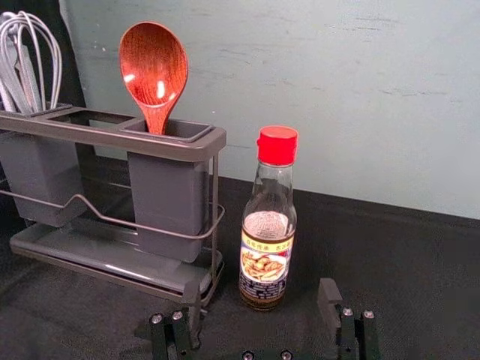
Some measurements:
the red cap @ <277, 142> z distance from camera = 21.2 cm
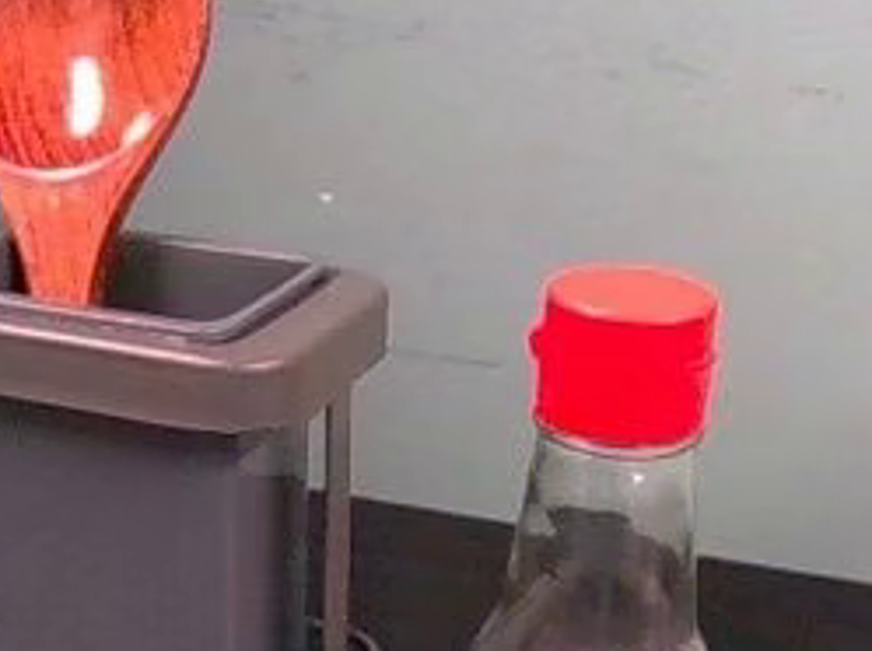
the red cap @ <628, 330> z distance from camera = 21.3 cm
